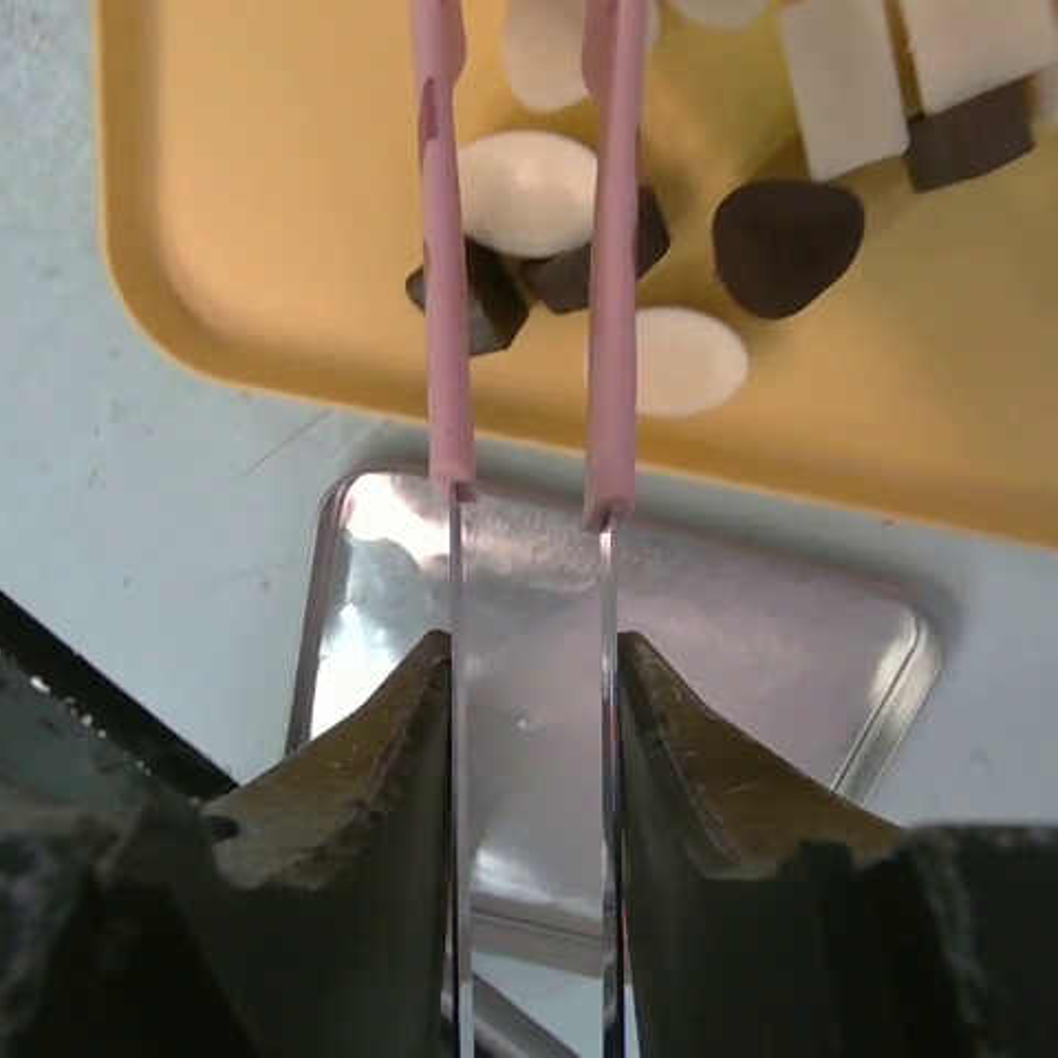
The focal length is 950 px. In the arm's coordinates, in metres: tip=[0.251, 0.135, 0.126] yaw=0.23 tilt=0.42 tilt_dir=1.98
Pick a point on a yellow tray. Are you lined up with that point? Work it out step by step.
Yellow tray: at (1006, 441)
Going straight down, the gripper lands at: (571, 398)
Offset right in the picture ≈ 0.115 m
Offset up in the picture ≈ -0.012 m
Picture right, in the arm's axes = (cos(yaw), sin(yaw)) = (cos(0.23), sin(0.23)) = (0.974, 0.228)
Picture up, in the arm's axes = (-sin(yaw), cos(yaw)) = (-0.228, 0.974)
Move = offset right × picture right + offset up × picture up = 0.115 × (0.974, 0.228) + (-0.012) × (-0.228, 0.974) = (0.115, 0.015) m
Goal = tip + move = (0.251, 0.135) + (0.115, 0.015) = (0.366, 0.150) m
Length of the move = √(0.115² + 0.015²) = 0.116 m
Lined up (within 0.02 m)? 0.116 ≥ 0.02, so no
